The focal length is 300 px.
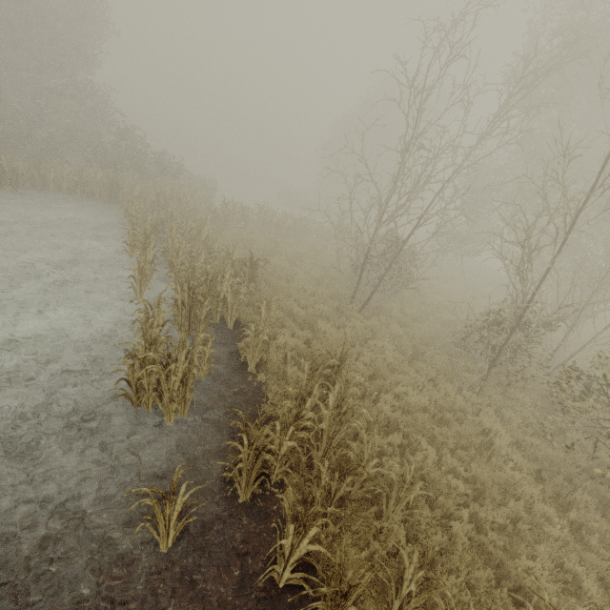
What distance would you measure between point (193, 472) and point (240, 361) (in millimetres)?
3259

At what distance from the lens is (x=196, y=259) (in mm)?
12148

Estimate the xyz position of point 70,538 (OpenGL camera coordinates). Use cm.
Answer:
(-304, -303, -394)

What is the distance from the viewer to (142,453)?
17.1ft

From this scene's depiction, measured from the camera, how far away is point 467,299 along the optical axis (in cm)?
1759

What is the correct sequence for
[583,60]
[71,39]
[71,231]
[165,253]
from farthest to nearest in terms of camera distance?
1. [71,39]
2. [583,60]
3. [71,231]
4. [165,253]

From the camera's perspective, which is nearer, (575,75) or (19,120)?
(575,75)

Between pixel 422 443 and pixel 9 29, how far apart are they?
31690 mm

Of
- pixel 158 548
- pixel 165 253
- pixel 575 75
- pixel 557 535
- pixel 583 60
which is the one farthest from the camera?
pixel 583 60

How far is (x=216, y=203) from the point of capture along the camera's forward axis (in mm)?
30234

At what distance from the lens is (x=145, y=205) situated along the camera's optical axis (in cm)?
1700

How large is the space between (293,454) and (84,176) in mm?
22024

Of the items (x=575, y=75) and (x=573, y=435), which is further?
(x=575, y=75)

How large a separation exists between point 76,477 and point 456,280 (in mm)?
22702

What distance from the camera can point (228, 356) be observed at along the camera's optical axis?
815cm

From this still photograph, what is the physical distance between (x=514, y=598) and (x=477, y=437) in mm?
3178

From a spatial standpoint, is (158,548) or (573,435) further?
(573,435)

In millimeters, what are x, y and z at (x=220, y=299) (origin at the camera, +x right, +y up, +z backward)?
(-2513, 156, -9086)

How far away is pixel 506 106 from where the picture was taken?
35.0 ft

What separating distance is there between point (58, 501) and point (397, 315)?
1138 centimetres

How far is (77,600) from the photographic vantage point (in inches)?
136
